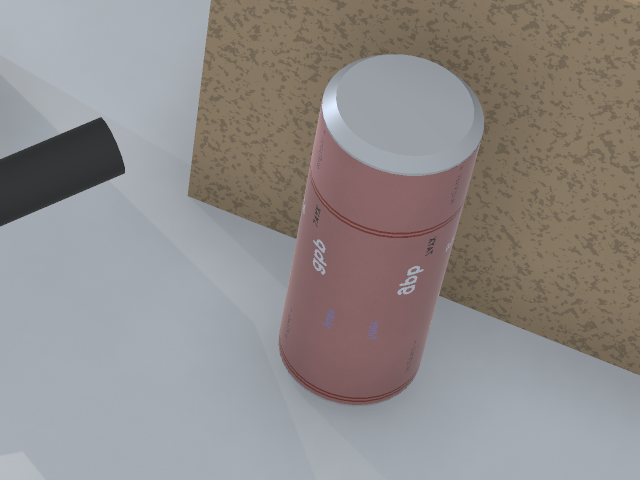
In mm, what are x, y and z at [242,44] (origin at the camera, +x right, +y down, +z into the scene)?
(-28, -69, 742)

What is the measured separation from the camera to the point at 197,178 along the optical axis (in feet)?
2.633

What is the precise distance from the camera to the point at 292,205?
0.792 metres

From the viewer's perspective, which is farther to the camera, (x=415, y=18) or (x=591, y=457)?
(x=591, y=457)

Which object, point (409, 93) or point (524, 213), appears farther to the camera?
point (524, 213)

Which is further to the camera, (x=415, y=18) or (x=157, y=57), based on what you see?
(x=157, y=57)

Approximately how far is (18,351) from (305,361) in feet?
0.342

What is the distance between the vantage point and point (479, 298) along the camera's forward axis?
0.788 m

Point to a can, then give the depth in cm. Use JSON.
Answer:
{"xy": [377, 226], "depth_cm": 67.7}

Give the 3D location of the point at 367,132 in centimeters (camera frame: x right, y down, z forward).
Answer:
(1.5, -3.4, 66.1)

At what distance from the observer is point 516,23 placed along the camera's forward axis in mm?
686

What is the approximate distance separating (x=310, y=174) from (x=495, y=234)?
0.097 metres

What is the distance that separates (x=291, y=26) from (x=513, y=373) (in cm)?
15.7

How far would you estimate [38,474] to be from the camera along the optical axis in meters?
0.722

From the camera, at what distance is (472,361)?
2.551ft

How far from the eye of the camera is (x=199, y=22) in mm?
875

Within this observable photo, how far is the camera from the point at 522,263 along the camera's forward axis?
2.511ft

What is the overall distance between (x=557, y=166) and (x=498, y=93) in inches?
1.38
